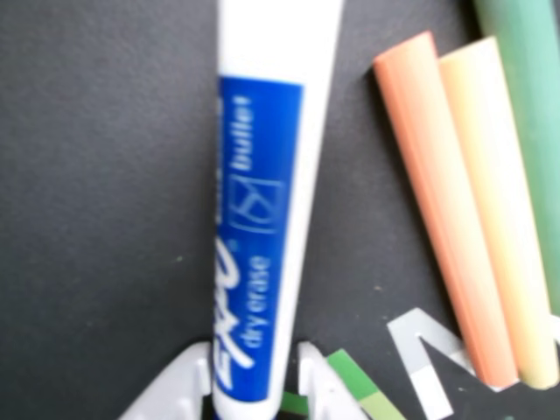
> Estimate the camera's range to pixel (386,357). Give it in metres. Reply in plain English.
The camera sees pixel (386,357) at a depth of 0.083 m.
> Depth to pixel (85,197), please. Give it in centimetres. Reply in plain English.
Measured from the camera, pixel (85,197) is 6.9 cm away.
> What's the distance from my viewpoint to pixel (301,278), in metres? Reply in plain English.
From the viewpoint of this photo, pixel (301,278) is 0.075 m away.
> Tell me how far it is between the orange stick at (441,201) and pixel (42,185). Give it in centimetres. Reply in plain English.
The estimated distance from pixel (42,185) to the orange stick at (441,201) is 8.5 cm.
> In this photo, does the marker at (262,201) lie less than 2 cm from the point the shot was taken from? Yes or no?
no
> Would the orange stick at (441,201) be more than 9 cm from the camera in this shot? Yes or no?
no
